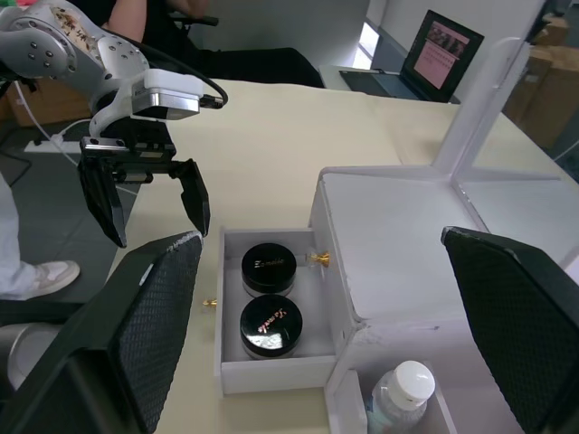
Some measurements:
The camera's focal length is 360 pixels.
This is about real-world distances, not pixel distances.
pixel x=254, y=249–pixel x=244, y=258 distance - 1.4 cm
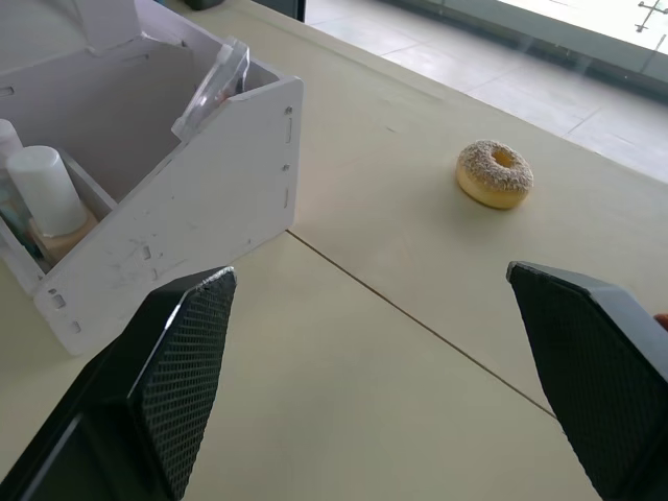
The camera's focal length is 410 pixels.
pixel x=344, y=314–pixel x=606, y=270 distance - 25.6 cm
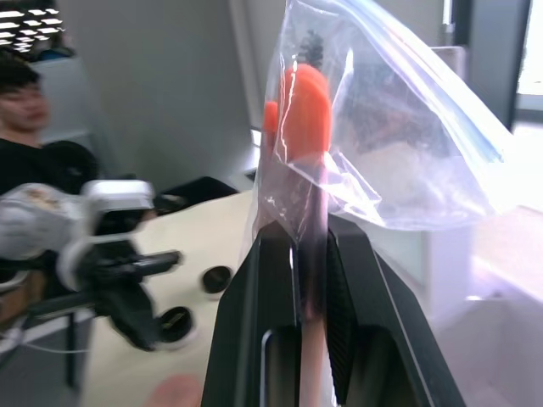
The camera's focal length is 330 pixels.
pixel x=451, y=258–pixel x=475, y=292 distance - 5.1 cm
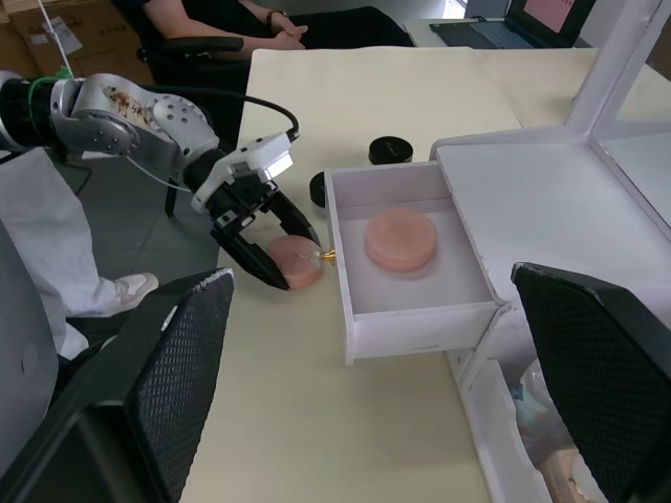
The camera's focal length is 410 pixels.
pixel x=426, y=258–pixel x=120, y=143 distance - 27.0 cm
